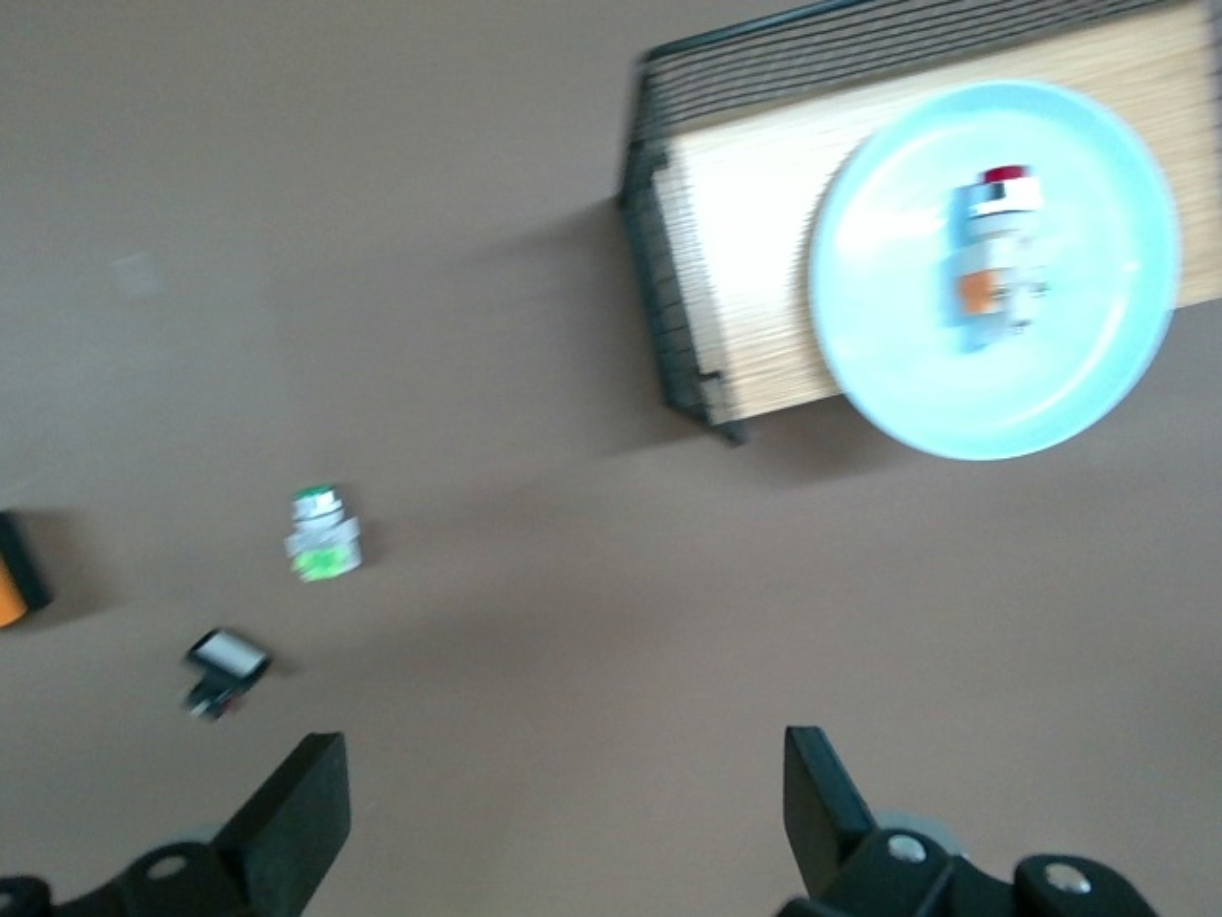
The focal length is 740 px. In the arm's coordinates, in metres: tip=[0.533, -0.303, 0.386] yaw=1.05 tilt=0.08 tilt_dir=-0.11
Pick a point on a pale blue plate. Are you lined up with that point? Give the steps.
Pale blue plate: at (909, 362)
Spot straight below the gripper: (585, 465)
Gap right in the picture ~ 0.172 m
Gap up in the picture ~ 0.076 m
Picture right, in the arm's axes = (cos(yaw), sin(yaw)) = (cos(1.05), sin(1.05)) = (0.498, 0.867)
Picture up, in the arm's axes = (-sin(yaw), cos(yaw)) = (-0.867, 0.498)
Move = gap right * picture right + gap up * picture up = 0.172 * (0.498, 0.867) + 0.076 * (-0.867, 0.498) = (0.020, 0.187) m
New position = tip + move = (0.533, -0.303) + (0.020, 0.187) = (0.553, -0.116) m
Distance to move = sqrt(0.020**2 + 0.187**2) = 0.188 m
Lined up (within 0.02 m)? 0.188 >= 0.02, so no
